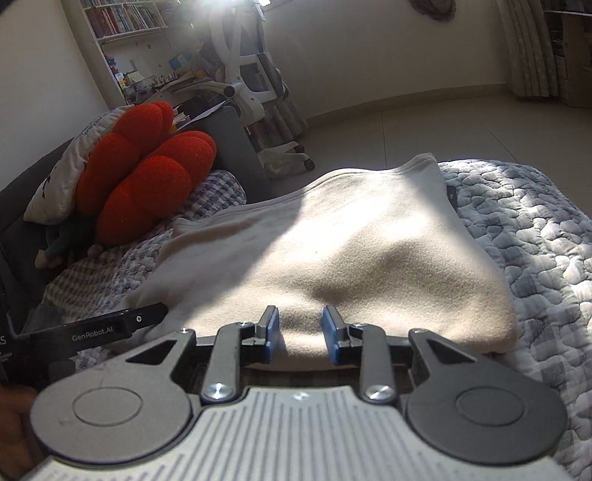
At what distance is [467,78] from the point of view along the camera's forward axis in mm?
1434

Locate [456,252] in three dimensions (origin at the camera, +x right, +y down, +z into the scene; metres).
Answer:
(0.100, 0.005, 0.155)

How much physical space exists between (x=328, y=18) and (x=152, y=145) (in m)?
1.72

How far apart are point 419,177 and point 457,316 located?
0.17 m

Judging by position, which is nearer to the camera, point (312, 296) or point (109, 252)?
point (312, 296)

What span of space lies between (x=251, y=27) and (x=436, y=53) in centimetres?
128.4

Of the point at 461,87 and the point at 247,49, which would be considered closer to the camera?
the point at 247,49

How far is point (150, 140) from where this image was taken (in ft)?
1.78

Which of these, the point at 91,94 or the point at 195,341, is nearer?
the point at 195,341

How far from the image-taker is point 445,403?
47mm

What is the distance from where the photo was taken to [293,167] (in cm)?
146.0

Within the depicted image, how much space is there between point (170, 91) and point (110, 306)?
1124 millimetres

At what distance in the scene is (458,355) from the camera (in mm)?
68

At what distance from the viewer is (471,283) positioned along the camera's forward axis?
0.13 meters

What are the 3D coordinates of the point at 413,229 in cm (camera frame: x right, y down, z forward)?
(8.2, -1.2, 18.5)

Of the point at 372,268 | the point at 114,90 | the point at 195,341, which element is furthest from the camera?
the point at 114,90

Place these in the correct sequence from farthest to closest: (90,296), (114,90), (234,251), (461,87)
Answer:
(461,87) → (114,90) → (90,296) → (234,251)

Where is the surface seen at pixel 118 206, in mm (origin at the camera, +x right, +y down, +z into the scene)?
(-357, -77, 459)

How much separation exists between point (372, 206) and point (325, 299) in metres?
0.10

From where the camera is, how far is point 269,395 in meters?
0.06

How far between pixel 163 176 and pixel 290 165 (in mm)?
1055

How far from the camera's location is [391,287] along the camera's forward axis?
15.8 cm

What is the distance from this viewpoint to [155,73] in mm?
1415
